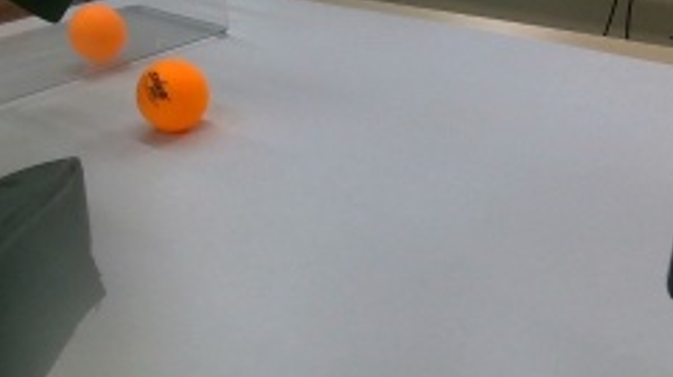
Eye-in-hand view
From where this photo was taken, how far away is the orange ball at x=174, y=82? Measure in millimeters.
About 324 mm.
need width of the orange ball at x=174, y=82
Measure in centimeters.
Probably around 3.7 cm.
